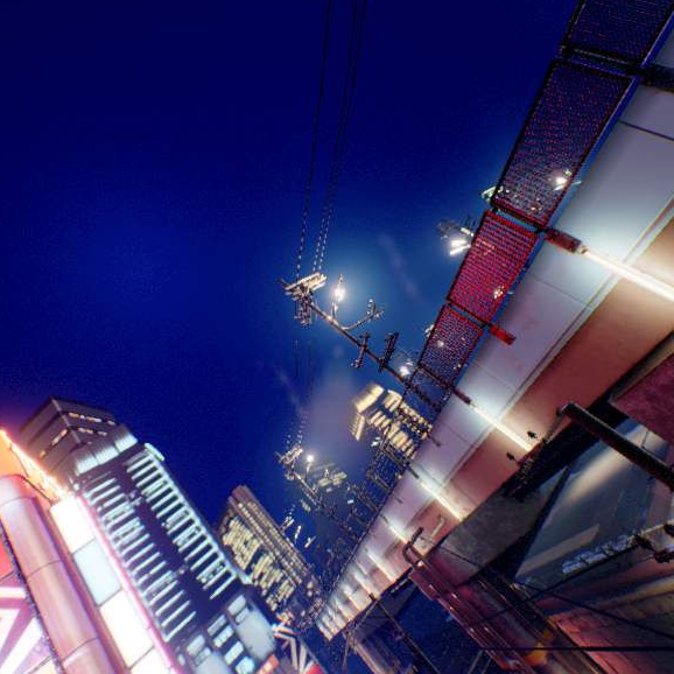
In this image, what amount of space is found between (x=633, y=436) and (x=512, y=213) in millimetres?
39860

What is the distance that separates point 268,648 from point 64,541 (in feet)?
170

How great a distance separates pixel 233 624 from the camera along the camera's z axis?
60096mm

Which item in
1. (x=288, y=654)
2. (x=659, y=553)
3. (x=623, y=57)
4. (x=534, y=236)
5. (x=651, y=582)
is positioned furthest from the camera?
(x=288, y=654)

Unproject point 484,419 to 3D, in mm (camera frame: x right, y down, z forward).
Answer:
(4068, 2267, 10234)

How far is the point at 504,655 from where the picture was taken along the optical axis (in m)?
13.7

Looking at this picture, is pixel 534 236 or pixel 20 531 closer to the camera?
pixel 534 236

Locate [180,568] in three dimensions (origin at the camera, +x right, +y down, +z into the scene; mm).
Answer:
(-27050, 40047, 64339)

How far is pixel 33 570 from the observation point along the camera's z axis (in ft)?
62.3

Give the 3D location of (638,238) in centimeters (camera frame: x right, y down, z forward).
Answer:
(491, -160, 606)

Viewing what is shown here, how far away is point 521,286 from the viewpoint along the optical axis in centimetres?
780

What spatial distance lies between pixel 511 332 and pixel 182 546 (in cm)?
7615

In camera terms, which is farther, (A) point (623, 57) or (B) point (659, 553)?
(A) point (623, 57)

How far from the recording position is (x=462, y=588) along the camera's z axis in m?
13.9

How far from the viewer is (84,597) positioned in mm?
19227

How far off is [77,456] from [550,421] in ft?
296

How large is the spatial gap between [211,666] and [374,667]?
4175 centimetres

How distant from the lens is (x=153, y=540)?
66.8m

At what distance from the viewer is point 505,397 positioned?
9387 millimetres

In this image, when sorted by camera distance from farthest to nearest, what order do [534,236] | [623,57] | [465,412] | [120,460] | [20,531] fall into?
[120,460] → [20,531] → [465,412] → [534,236] → [623,57]

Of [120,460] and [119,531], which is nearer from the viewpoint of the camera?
[119,531]

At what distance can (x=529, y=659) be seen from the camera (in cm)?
1281

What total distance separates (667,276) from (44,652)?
83.4ft
